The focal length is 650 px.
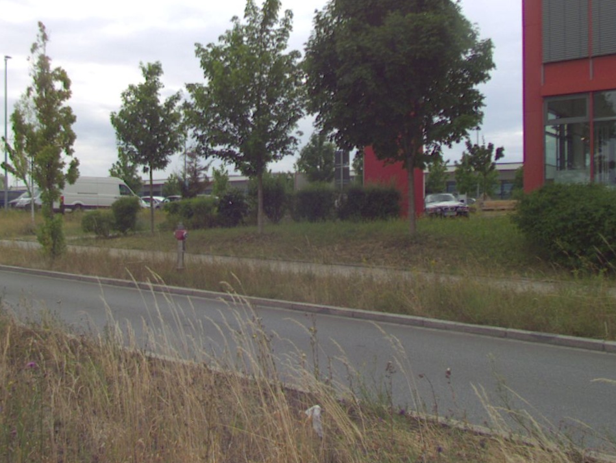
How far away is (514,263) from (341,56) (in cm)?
615

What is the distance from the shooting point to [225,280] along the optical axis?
12164mm

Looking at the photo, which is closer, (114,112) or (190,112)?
(190,112)

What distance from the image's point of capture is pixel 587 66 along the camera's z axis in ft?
73.7

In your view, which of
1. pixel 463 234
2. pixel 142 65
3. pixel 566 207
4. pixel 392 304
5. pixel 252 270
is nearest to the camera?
pixel 392 304

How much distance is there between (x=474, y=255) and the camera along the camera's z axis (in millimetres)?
16665

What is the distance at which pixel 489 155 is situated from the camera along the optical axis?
30.8 metres

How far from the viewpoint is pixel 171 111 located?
23936 mm

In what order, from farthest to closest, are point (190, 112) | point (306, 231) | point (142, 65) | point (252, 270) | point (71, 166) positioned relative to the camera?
point (142, 65), point (306, 231), point (190, 112), point (71, 166), point (252, 270)

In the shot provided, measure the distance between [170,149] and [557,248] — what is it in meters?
13.7

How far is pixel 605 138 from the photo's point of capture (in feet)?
99.9

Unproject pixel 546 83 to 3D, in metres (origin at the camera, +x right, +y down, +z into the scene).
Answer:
(8.01, -4.92, 23.20)

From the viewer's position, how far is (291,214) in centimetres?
2678

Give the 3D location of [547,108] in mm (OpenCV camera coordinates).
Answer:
(8034, -4090, 23207)

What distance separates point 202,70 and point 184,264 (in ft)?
30.9

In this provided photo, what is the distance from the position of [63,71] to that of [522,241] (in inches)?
492

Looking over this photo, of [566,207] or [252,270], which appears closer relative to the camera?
[252,270]

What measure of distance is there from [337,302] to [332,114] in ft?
25.4

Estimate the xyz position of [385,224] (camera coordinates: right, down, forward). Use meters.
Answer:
(2.59, -0.26, 22.72)

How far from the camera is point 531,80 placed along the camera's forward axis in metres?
23.5

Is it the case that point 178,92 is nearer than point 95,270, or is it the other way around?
point 95,270

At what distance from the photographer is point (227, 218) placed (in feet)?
88.1

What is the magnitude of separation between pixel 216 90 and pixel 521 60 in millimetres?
11141
